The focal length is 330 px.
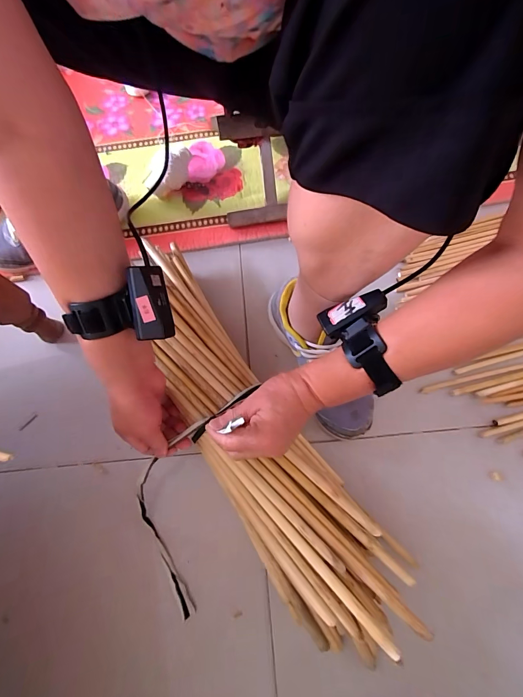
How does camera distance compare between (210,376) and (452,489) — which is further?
(452,489)

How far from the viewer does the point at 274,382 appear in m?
0.344

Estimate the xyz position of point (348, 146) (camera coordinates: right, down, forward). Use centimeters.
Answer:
(4.4, -10.3, 16.7)

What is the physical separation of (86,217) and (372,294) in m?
0.272

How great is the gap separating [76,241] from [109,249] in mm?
28

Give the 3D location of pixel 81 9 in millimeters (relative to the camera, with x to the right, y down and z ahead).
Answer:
(-121, -229, 222)

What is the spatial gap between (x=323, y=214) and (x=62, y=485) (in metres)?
0.529

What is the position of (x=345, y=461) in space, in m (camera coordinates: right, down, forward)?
(0.125, 0.169, 0.491)

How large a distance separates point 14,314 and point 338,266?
43.8 cm

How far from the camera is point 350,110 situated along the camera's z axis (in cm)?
15.3

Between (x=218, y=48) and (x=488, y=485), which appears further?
(x=488, y=485)

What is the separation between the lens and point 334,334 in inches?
13.66

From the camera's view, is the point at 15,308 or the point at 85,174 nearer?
the point at 85,174

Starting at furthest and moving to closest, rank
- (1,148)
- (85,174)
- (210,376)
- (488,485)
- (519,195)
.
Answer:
(488,485), (210,376), (85,174), (1,148), (519,195)

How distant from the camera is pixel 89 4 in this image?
0.689ft

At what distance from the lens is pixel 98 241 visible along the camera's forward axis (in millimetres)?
291

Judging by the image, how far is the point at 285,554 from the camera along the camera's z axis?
355 mm

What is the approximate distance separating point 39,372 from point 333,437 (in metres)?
0.477

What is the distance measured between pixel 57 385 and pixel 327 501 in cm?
45.9

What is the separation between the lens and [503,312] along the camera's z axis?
0.786 feet

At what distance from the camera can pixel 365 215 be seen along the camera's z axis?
0.684 feet

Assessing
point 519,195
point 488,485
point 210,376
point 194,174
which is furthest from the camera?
point 194,174

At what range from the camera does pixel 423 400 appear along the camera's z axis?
1.649 ft
